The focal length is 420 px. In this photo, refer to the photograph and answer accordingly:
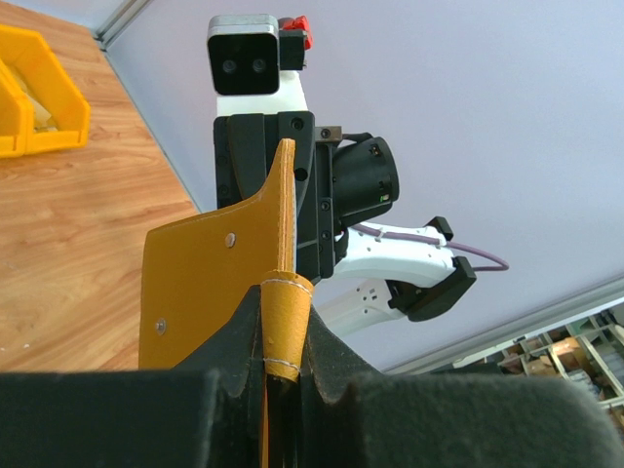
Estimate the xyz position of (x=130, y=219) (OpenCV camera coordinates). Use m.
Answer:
(-0.319, -0.025, 0.718)

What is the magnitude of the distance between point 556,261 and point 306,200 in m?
0.748

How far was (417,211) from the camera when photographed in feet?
2.881

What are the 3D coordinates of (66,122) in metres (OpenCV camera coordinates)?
(-0.397, -0.180, 0.654)

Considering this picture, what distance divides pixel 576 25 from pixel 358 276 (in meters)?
0.632

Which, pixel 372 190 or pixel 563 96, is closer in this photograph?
pixel 372 190

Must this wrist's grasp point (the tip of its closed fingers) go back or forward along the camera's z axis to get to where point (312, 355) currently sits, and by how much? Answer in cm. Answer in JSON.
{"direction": "back", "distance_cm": 6.4}

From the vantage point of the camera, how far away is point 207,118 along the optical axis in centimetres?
95.9

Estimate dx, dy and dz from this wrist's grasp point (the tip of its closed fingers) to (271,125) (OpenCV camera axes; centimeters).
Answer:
(-1.4, -8.3, 9.6)

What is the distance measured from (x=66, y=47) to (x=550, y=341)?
20.721 feet

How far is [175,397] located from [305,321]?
0.075m

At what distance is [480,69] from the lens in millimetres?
795

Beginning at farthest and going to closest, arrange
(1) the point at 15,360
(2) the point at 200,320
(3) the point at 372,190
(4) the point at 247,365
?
(1) the point at 15,360 > (3) the point at 372,190 > (2) the point at 200,320 > (4) the point at 247,365

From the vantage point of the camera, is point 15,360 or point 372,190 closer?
point 372,190

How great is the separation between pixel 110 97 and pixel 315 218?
2.540ft

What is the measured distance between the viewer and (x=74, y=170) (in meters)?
0.663

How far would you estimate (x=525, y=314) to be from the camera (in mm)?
868

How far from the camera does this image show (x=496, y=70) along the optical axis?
0.788 m

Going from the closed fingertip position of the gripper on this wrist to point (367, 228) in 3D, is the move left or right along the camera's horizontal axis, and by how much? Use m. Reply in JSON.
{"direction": "right", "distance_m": 0.068}

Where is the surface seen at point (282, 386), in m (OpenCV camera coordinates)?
(-0.007, 0.035, 0.096)

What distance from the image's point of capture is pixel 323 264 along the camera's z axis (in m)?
0.265

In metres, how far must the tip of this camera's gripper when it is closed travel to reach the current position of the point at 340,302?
0.489

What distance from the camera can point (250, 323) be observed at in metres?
0.105

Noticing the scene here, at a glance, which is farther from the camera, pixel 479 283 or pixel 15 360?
pixel 479 283

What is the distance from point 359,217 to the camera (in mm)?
363

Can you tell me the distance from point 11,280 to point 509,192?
0.828 metres

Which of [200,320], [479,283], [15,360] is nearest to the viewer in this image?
[200,320]
